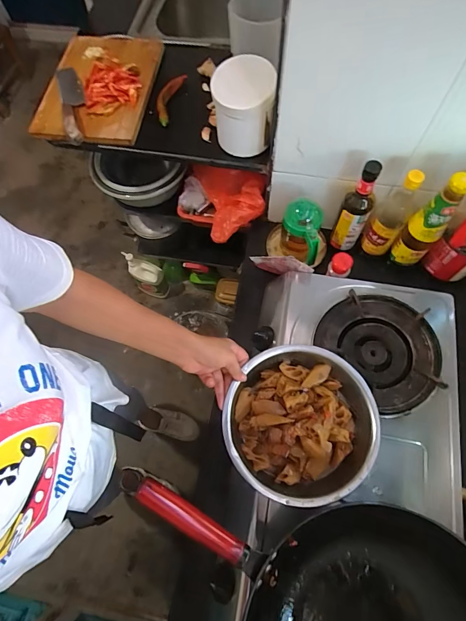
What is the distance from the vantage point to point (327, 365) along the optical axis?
22.47 inches

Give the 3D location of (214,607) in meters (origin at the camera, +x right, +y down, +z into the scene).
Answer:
(-0.058, 0.927, 1.036)

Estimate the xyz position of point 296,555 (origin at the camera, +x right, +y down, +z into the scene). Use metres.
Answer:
(0.090, 0.347, 0.472)

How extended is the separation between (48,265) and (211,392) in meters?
1.023

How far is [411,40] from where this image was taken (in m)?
0.619

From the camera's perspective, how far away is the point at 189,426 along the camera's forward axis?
124.4cm

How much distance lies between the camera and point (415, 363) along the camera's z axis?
637 mm

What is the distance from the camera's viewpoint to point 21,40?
1791 millimetres

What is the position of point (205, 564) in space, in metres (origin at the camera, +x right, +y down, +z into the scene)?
(-0.090, 0.846, 1.113)

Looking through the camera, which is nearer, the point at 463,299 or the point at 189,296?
the point at 463,299

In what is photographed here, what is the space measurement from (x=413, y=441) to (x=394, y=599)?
22.6 centimetres

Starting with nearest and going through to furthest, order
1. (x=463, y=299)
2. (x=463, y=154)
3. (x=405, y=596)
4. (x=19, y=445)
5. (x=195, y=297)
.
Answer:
(x=19, y=445), (x=405, y=596), (x=463, y=154), (x=463, y=299), (x=195, y=297)

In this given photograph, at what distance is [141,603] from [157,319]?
1132 mm

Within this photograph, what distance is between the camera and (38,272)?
1.085 ft

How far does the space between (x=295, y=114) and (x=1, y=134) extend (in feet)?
5.278

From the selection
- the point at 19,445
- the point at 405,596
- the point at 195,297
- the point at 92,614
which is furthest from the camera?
the point at 195,297

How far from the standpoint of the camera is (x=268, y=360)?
0.575 meters

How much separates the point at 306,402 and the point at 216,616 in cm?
93.7

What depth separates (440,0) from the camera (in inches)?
20.06

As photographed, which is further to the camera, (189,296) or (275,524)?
(189,296)

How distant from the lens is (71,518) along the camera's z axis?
41.1 cm

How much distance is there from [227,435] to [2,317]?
1.152ft

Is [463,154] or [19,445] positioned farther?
[463,154]
